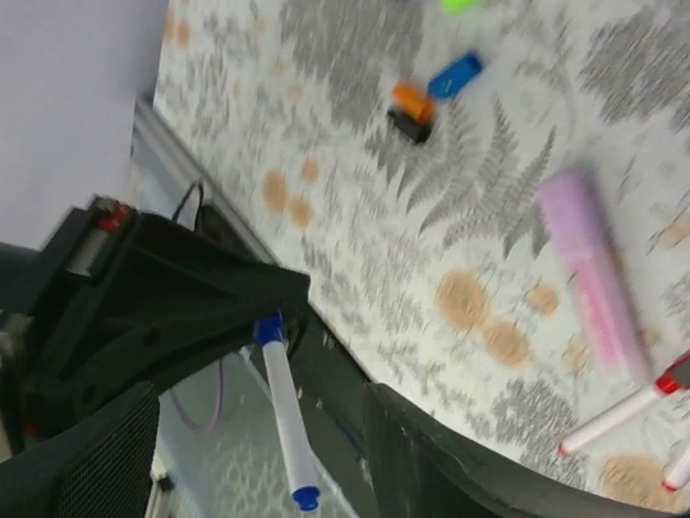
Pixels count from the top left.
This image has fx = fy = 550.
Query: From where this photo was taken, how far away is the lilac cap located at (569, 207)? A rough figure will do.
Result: approximately 28 cm
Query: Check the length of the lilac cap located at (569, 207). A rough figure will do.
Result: approximately 4 cm
